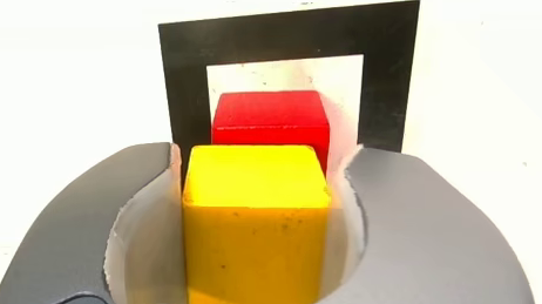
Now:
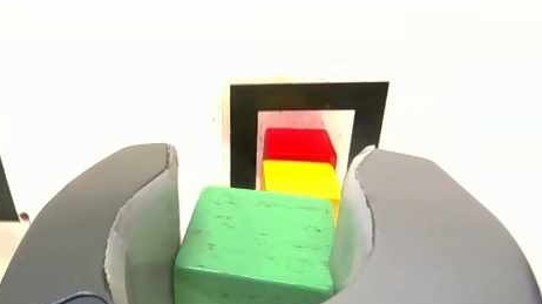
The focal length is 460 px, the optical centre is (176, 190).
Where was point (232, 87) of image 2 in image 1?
[162, 27]
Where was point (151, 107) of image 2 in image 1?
[47, 69]
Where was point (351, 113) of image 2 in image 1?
[357, 60]
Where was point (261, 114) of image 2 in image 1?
[212, 69]
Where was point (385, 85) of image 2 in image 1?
[414, 5]
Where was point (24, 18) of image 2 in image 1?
out of view
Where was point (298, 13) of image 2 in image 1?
out of view
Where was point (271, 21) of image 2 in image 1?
out of view
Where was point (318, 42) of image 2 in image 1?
out of view
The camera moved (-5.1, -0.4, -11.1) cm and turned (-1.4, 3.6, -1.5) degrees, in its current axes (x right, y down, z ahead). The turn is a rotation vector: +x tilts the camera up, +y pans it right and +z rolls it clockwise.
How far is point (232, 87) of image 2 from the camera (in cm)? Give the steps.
In image 1: (162, 27)
Lens distortion: small
Corrected for the turn = (162, 27) rotated by (1.4, -3.6, 1.5) degrees = (137, 13)
Parallax in x = 137 - 232 = -95 px
Pixels from centre = 137 - 176 = -39 px
Depth = (focal length × move right - pixels from centre × move ahead) / parallax = (460 × (-5.1) - (-39) × (-11.1)) / (-95) = (-2346 - 432.9) / (-95) = -2778.9 / (-95) = 29.3 cm
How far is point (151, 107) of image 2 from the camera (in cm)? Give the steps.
In image 1: (47, 69)
Lens distortion: small
Corrected for the turn = (47, 69) rotated by (1.4, -3.6, 1.5) degrees = (18, 51)
Parallax in x = 18 - 151 = -133 px
Pixels from centre = 18 - 176 = -158 px
Depth = (focal length × move right - pixels from centre × move ahead) / parallax = (460 × (-5.1) - (-158) × (-11.1)) / (-133) = (-2346 - 1753.8) / (-133) = -4099.8 / (-133) = 30.8 cm
